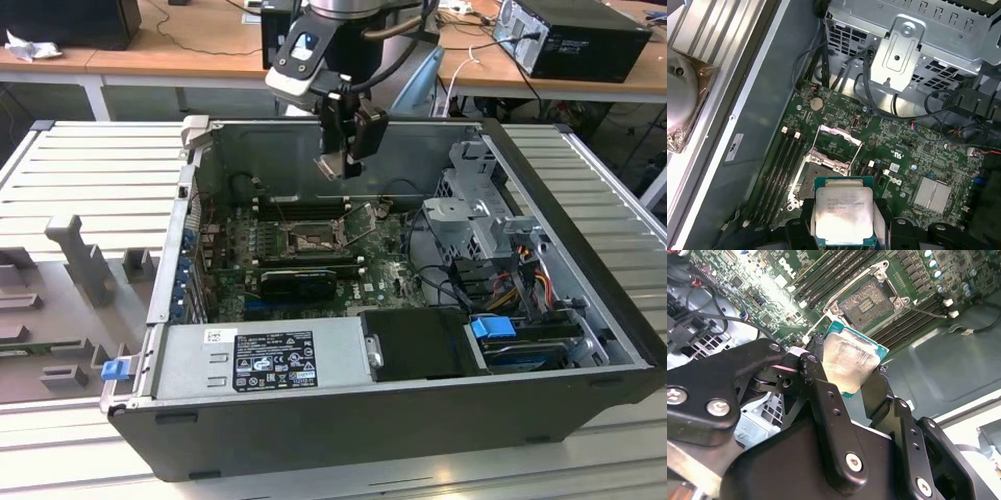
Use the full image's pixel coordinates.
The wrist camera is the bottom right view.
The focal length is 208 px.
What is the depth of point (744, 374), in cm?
8.1
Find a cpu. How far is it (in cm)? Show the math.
Pixel: (849, 361)
Edge pixels: (823, 345), (869, 375)
Span in pixels = √((869 − 823)² + (375 − 345)²) = 55 px
Actual span ≈ 4.1 cm
Distance = focal length × actual span ÷ span in pixels = 208 × 4.1 ÷ 55 = 15.5 cm
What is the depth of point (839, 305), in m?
0.28
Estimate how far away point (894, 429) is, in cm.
9.7
